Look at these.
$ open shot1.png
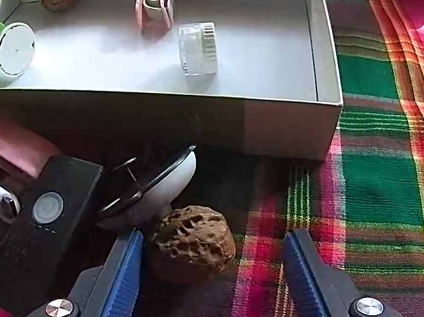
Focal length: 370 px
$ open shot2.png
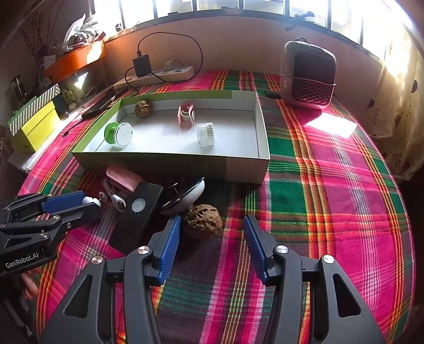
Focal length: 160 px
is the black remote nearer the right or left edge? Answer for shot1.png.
left

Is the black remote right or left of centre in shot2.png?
left

